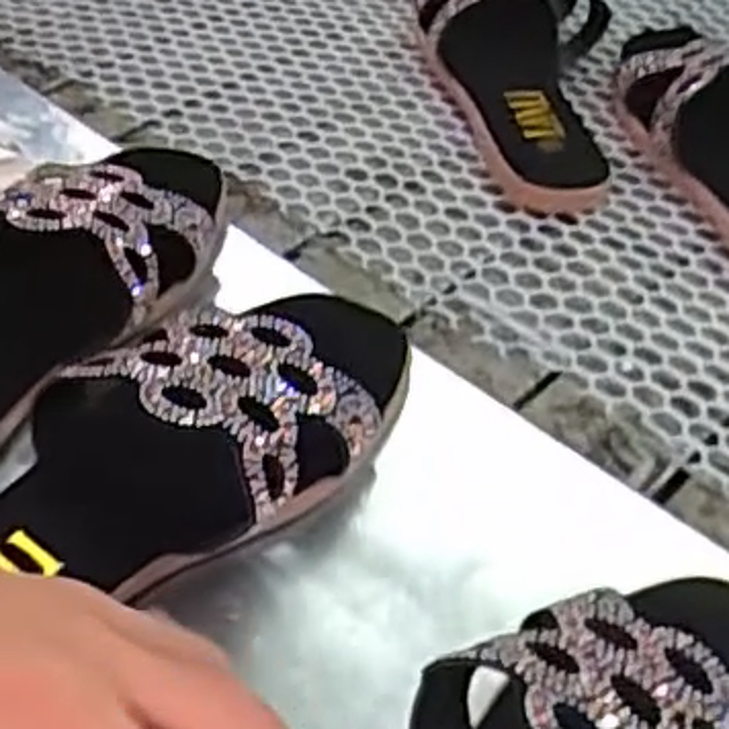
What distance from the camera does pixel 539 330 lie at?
52.7cm

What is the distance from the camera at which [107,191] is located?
1.495 feet

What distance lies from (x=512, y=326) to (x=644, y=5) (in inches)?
12.49

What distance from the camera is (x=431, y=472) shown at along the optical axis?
1.424 feet

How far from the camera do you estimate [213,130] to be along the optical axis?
2.048 feet

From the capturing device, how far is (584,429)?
0.488 meters

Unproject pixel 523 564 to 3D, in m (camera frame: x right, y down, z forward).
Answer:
(0.054, 0.068, 0.418)

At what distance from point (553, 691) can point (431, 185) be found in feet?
1.092

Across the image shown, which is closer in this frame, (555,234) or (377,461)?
(377,461)

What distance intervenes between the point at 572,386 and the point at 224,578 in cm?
17.7

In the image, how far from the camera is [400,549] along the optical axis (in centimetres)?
42.1

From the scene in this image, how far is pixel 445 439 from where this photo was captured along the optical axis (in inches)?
17.35

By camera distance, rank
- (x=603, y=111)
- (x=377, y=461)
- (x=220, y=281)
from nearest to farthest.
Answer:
(x=377, y=461), (x=220, y=281), (x=603, y=111)

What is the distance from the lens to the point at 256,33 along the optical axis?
0.709 m

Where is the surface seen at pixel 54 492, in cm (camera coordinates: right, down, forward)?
(-10.5, 4.3, 39.6)

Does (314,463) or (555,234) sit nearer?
(314,463)

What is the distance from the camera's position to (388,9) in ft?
2.393

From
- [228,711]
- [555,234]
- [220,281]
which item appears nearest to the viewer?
[228,711]

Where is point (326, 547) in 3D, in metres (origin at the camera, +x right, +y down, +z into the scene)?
(-0.014, 0.064, 0.418)

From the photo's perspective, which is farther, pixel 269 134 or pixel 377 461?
pixel 269 134

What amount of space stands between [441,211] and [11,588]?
1.112 ft

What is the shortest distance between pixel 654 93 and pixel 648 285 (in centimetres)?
13.2

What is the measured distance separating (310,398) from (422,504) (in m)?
0.067
